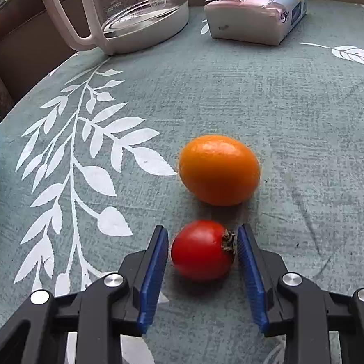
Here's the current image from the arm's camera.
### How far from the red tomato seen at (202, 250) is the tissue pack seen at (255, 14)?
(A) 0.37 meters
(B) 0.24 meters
B

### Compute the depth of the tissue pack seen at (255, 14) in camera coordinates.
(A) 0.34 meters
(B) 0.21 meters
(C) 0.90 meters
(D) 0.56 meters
B

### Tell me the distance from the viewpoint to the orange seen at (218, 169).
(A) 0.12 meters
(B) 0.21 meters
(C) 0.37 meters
A

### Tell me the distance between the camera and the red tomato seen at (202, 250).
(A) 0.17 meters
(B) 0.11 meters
B

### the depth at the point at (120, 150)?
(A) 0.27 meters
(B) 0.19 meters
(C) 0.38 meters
B

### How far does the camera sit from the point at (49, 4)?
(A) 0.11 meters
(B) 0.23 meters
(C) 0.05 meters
B

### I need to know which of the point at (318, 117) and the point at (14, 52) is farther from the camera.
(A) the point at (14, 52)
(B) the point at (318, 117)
A

